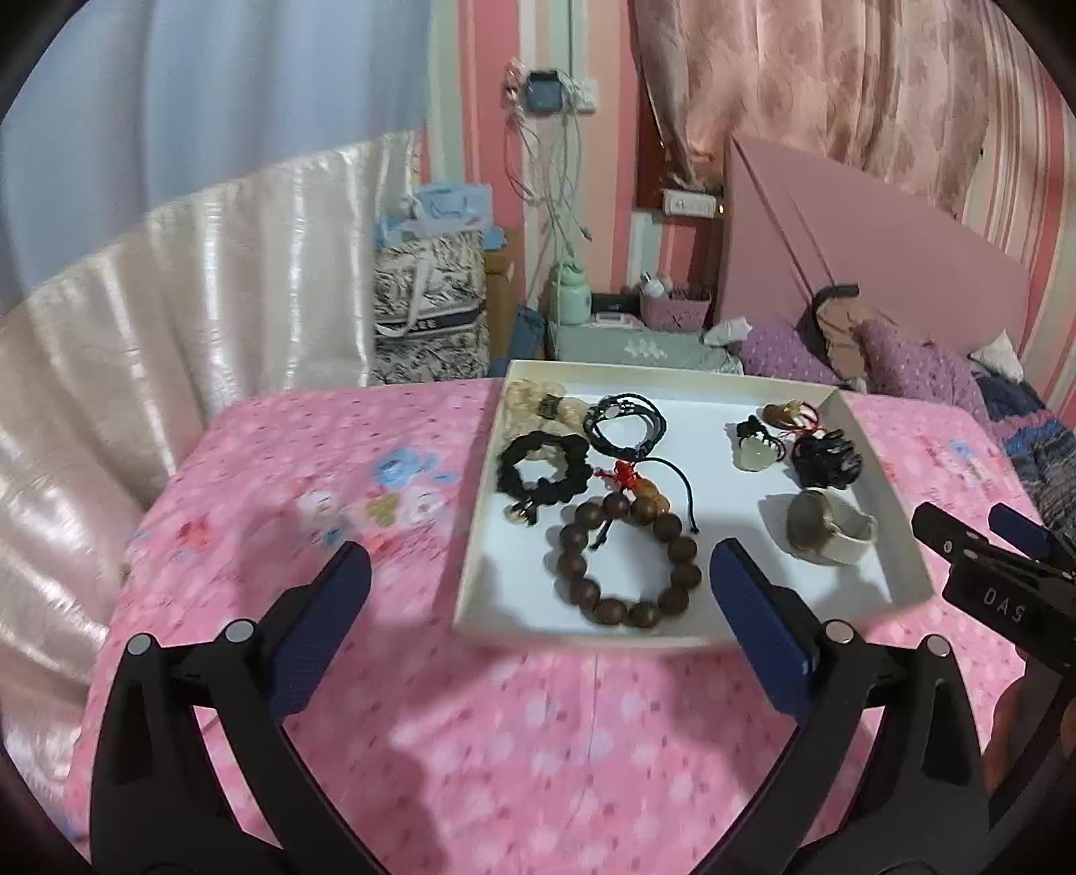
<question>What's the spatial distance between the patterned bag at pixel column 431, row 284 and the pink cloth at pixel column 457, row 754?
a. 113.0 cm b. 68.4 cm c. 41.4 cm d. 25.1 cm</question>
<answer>b. 68.4 cm</answer>
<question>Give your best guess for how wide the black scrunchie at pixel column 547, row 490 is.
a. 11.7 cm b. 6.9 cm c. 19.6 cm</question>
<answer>b. 6.9 cm</answer>
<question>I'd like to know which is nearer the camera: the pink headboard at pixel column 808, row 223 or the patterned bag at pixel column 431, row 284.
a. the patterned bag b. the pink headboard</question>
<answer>a. the patterned bag</answer>
